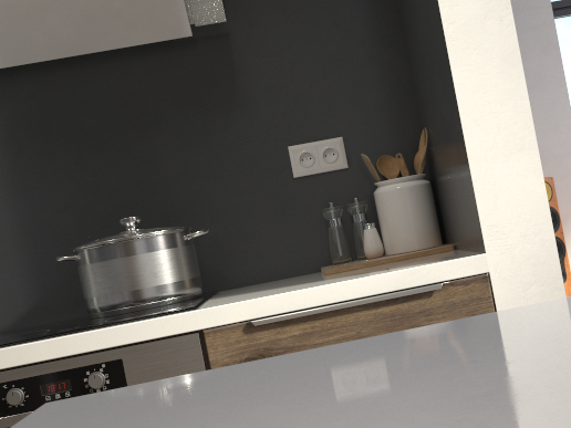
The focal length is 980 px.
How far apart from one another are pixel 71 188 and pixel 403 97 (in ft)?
2.95

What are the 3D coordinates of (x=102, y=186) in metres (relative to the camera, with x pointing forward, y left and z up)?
(2.61, 0.47, 0.07)

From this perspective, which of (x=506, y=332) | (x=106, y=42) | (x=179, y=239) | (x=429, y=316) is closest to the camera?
(x=506, y=332)

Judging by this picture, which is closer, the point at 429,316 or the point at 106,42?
the point at 429,316

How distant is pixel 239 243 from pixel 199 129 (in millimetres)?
316

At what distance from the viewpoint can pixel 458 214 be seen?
2.24 m

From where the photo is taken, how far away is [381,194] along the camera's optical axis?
247 cm

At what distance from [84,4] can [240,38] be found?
401 millimetres

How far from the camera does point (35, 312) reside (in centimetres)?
261

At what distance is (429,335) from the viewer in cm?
91

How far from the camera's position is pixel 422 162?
8.10 ft

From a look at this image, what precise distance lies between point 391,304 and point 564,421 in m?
1.52

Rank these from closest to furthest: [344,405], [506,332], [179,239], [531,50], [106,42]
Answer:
[344,405], [506,332], [179,239], [106,42], [531,50]

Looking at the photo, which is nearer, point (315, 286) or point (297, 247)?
point (315, 286)

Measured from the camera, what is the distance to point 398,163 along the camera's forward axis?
2583mm

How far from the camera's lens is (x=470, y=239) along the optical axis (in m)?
2.15

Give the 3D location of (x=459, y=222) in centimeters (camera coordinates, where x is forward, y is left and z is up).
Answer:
(225, -40, -2)

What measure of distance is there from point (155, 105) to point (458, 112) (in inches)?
36.3

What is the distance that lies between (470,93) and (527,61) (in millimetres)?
6246

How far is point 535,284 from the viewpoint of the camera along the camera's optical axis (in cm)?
200

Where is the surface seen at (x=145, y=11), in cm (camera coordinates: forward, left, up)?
(249, 34, 50)

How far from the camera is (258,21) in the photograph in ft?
8.58

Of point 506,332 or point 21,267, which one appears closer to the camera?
point 506,332
